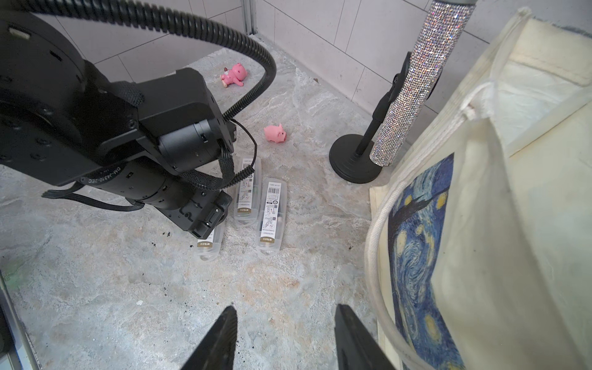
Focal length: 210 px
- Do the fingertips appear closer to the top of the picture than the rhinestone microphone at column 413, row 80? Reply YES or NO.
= NO
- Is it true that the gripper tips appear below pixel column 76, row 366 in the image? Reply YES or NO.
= NO
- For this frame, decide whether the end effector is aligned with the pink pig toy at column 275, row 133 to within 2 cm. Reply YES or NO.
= NO
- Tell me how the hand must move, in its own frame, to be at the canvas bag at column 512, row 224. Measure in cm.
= 11.5 right, then 2.9 up, then 2.7 forward
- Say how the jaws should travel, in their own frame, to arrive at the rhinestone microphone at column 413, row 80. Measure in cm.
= 14.8 right, then 9.2 up, then 21.4 forward
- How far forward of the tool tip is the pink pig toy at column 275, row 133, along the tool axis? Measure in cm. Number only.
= 40.2
